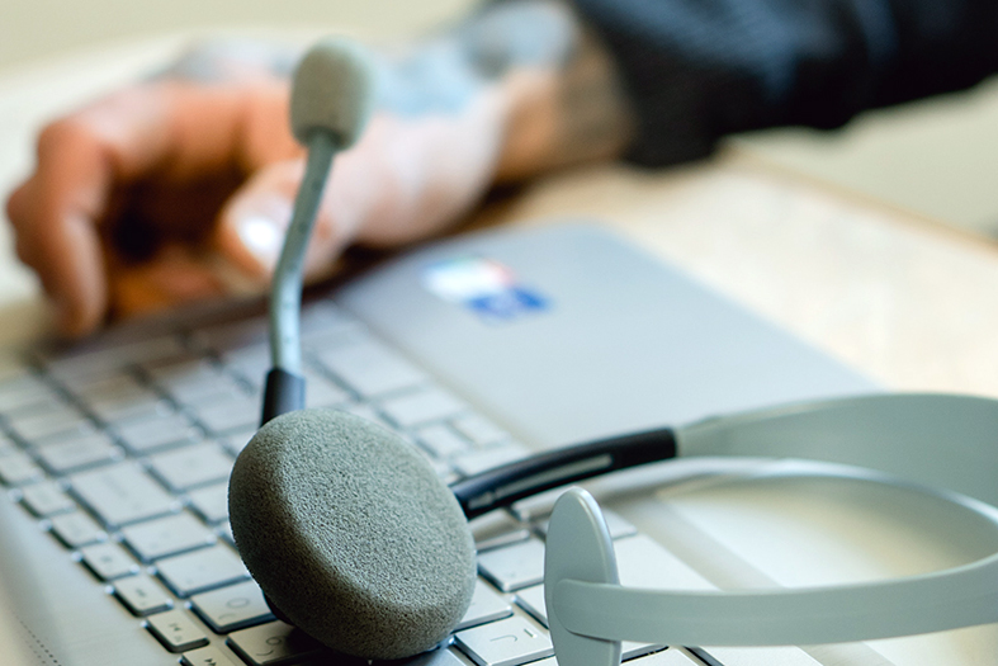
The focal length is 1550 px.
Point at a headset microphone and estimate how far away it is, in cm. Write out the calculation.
Position in the image: (322, 137)
Opposite edges: (269, 419), (341, 42)
Span in the image = √((341 − 269)² + (419 − 42)²) = 384 px
True span ≈ 9.3 cm
Distance from the camera = focal length × true span / span in the image = 1550 × 9.3 / 384 = 37.5 cm
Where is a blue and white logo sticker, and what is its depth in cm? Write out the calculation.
Position in the image: (483, 288)
Opposite edges: (425, 270), (548, 307)
Span in the image = √((548 − 425)² + (307 − 270)²) = 128 px
True span ≈ 3.9 cm
Distance from the camera = focal length × true span / span in the image = 1550 × 3.9 / 128 = 47.2 cm
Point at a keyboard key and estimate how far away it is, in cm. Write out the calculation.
Position in the image: (112, 358)
Opposite edges: (48, 369), (180, 344)
Span in the image = √((180 − 48)² + (369 − 344)²) = 134 px
True span ≈ 3.7 cm
Distance from the camera = focal length × true span / span in the image = 1550 × 3.7 / 134 = 42.8 cm
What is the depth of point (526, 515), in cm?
36.4
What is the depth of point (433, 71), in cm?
54.0
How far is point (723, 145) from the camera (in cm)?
58.0
